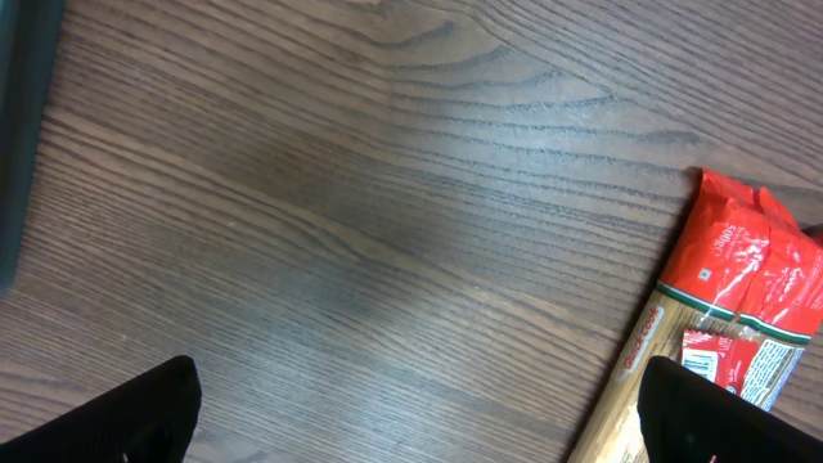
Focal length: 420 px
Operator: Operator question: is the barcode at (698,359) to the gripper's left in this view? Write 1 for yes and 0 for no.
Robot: 0
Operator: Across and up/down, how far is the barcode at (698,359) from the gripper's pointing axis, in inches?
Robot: 5.8 inches right, 3.2 inches down
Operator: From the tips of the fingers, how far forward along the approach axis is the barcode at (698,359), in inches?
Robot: 3.6 inches
